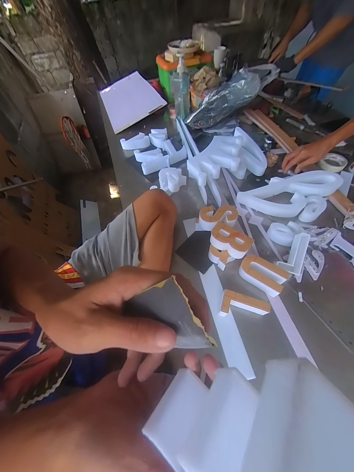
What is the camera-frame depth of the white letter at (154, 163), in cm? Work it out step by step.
Edge pixels: (136, 160), (169, 160)
Actual size across the line of sight: about 15.1 cm
Size in pixels = 169 - 136 = 33 px
Focal length: about 180 px
Distance from the camera = focal length * actual size / size in pixels = 180 * 15.1 / 33 = 82.4 cm
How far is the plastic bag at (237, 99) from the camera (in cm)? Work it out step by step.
Edge pixels: (191, 127), (273, 64)
Actual size across the line of sight: about 48.2 cm
Size in pixels = sqrt((273 - 191)^2 + (127 - 64)^2) = 103 px
Distance from the camera = focal length * actual size / size in pixels = 180 * 48.2 / 103 = 84.2 cm
